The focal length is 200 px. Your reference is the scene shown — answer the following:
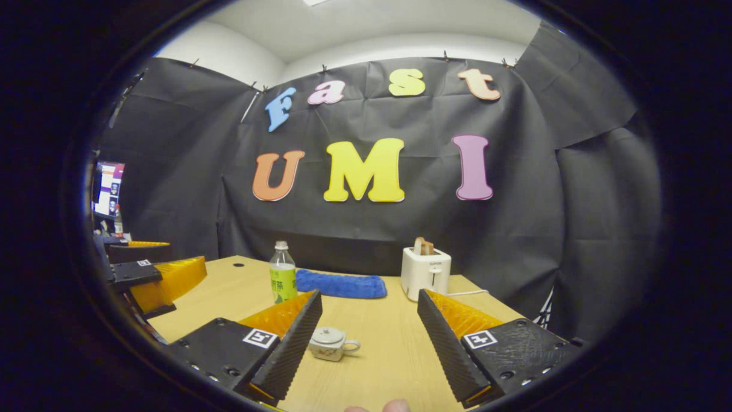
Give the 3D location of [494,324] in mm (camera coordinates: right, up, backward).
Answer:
(70, -74, -67)

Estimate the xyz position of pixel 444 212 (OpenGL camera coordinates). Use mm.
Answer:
(306, -29, -707)

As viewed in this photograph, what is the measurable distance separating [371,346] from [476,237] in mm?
609

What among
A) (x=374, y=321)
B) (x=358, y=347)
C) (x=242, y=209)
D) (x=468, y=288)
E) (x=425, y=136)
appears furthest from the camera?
(x=242, y=209)

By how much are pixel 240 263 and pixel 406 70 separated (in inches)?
58.47

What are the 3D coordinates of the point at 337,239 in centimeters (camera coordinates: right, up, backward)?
(-11.9, -16.2, -79.4)

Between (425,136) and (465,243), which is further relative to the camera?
(425,136)

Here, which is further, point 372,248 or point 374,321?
point 372,248

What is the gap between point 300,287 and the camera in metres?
0.569

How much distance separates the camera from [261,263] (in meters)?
0.795

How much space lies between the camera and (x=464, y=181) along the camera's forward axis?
0.670 m

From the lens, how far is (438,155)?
2.401 feet

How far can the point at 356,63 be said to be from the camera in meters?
0.948

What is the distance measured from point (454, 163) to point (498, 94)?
572 mm

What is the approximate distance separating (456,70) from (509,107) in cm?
41.0

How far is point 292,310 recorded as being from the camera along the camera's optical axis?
103 millimetres

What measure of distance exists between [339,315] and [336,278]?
0.800 ft

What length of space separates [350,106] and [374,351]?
1.118m

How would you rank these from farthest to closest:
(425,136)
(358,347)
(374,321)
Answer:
(425,136) → (374,321) → (358,347)

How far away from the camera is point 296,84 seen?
3.447ft

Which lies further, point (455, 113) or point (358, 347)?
point (455, 113)

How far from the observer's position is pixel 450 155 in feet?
2.328

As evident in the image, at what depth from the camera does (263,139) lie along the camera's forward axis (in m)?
1.013
